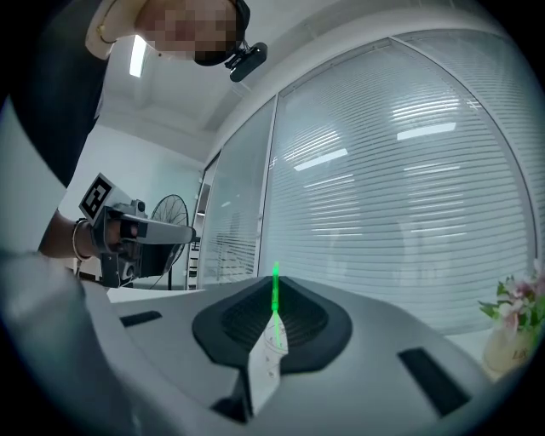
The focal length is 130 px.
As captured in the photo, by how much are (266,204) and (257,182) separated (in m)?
0.195

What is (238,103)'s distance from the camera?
74.62 inches

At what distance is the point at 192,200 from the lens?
2.001 meters

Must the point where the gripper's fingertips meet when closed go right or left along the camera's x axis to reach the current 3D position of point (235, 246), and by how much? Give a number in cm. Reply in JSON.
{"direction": "left", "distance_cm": 24.6}

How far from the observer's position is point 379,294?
10.88 inches

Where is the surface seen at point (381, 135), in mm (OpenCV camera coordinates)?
(393, -293, 346)

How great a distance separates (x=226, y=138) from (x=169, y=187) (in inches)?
50.24

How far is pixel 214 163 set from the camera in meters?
1.949

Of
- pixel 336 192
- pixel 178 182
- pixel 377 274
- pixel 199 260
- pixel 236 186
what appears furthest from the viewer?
pixel 178 182

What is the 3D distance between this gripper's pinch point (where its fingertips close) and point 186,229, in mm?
122

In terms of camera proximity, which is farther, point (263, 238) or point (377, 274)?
point (263, 238)

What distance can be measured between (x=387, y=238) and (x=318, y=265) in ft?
0.800

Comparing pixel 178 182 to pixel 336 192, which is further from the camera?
pixel 178 182

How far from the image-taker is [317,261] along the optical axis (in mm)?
439

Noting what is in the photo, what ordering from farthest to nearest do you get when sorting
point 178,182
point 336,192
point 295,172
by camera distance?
point 178,182, point 295,172, point 336,192

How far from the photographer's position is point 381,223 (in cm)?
32.0

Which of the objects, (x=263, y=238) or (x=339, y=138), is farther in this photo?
(x=263, y=238)

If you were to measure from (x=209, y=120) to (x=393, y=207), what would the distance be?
10.499 feet

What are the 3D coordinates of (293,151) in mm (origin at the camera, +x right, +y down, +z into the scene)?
(104, -347, 646)

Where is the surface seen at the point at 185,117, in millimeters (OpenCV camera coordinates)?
(-1883, -2075, 2016)

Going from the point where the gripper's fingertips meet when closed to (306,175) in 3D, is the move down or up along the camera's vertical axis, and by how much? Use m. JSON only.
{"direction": "up", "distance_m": 0.231}

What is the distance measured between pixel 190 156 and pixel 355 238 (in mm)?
2829

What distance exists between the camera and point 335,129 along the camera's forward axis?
0.487 meters

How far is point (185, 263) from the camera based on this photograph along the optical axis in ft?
5.779

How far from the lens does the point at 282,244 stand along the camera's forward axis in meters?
0.564

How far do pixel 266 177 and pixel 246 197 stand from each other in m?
0.201

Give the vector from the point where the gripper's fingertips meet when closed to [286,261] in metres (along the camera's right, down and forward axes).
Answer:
(0.060, 0.144, 0.422)
